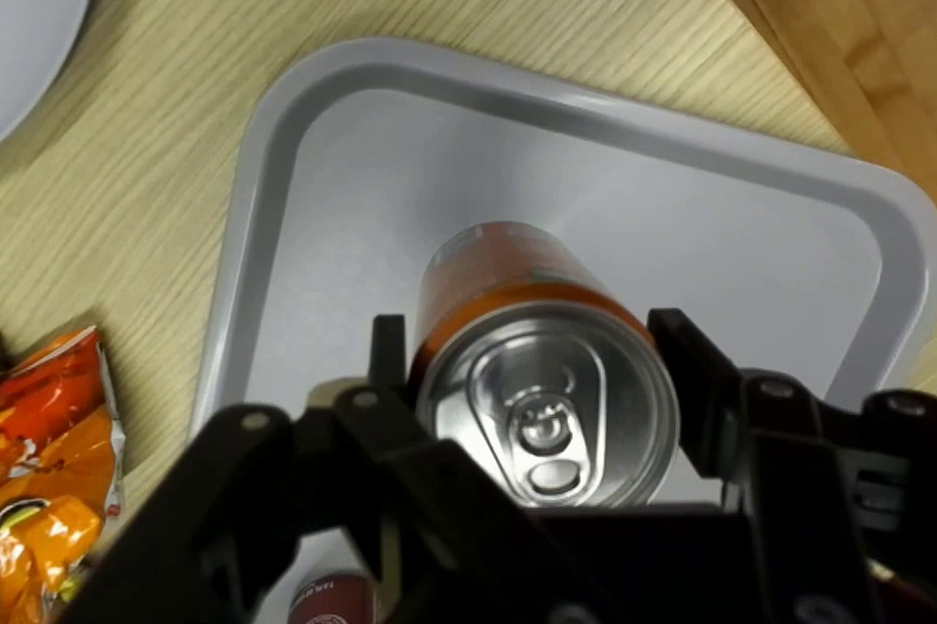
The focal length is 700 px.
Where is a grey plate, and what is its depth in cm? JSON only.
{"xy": [416, 141], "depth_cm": 29.1}
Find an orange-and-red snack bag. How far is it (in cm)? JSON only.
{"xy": [5, 468], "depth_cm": 28.5}
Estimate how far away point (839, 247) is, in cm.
31.0
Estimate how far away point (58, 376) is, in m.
0.30
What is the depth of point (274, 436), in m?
0.11
